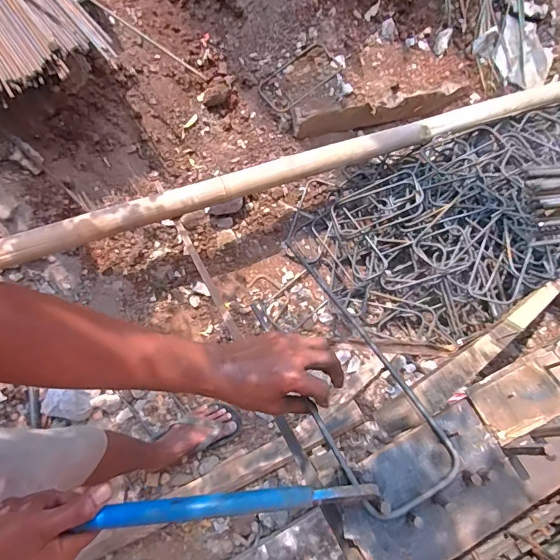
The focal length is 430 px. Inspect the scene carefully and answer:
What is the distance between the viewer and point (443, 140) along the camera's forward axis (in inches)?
53.18

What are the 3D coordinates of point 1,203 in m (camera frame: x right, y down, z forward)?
(-0.694, -0.191, 1.062)

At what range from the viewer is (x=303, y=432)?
1171 millimetres

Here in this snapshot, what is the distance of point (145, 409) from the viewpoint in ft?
4.07

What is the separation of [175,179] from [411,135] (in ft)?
2.33

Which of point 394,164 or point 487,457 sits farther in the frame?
point 394,164

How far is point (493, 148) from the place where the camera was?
1.35m

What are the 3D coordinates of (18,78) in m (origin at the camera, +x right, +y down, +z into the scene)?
(-0.573, -0.441, 0.932)

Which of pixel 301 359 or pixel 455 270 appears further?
pixel 455 270

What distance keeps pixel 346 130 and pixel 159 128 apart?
23.28 inches

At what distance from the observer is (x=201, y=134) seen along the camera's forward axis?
129.8 cm

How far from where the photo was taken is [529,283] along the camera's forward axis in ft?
4.16

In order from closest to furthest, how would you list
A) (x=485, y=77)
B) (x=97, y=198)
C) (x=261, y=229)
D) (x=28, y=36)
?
1. (x=28, y=36)
2. (x=97, y=198)
3. (x=261, y=229)
4. (x=485, y=77)

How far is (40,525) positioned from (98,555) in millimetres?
911

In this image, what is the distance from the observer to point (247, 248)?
133.2cm

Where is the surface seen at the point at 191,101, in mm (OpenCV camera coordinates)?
(-266, -538, 1284)

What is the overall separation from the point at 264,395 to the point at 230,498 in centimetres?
10.6

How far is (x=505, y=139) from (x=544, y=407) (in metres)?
1.14

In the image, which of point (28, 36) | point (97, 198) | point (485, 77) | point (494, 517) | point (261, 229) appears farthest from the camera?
point (485, 77)

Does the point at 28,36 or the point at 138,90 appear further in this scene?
the point at 138,90

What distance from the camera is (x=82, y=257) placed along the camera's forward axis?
3.928 ft

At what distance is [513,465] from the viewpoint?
0.47 metres

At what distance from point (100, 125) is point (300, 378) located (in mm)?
1067
